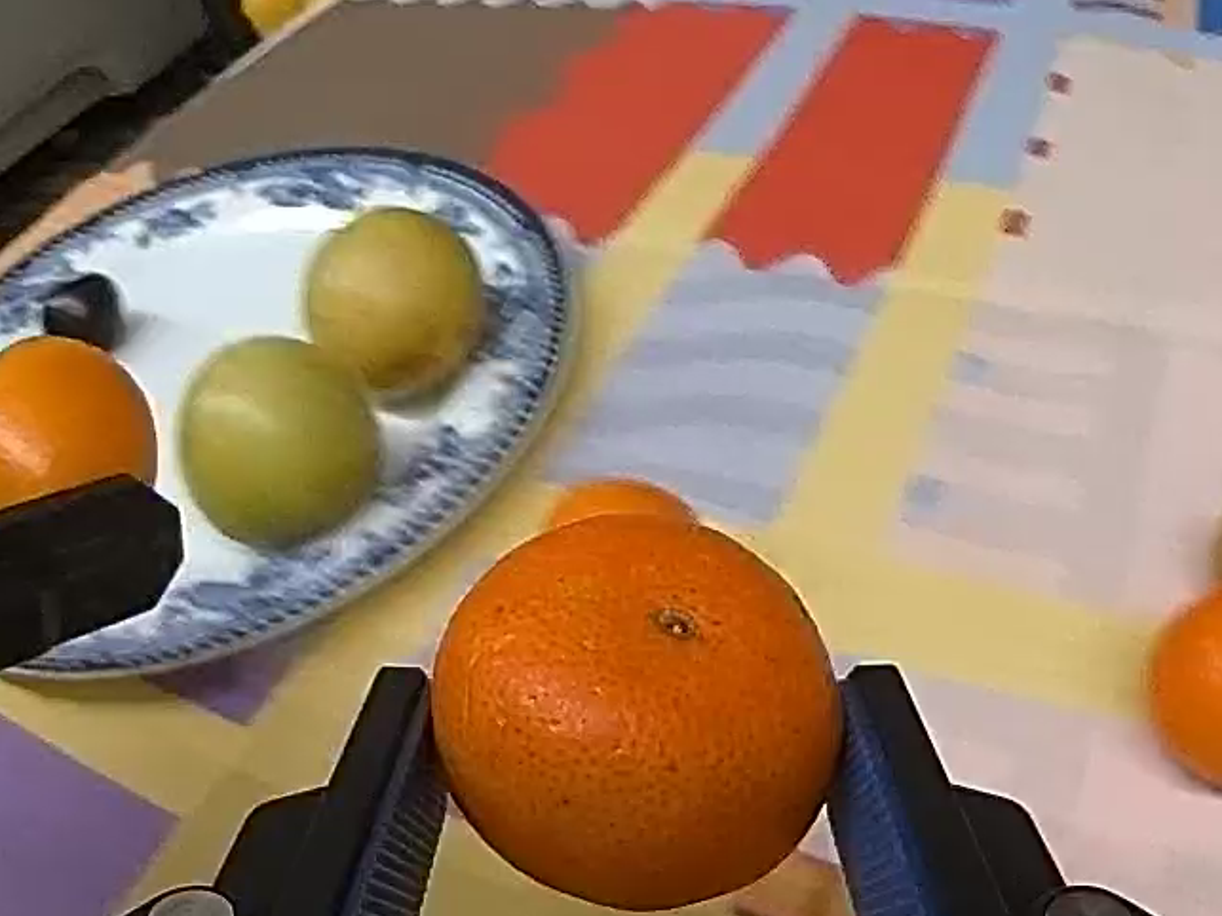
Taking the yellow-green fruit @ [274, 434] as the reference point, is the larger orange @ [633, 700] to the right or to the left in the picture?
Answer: Right.
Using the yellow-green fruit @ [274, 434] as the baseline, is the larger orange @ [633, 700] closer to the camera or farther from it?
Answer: Closer.
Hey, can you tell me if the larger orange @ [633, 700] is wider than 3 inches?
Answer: No.
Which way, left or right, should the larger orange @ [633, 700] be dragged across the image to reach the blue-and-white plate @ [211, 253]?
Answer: Left.
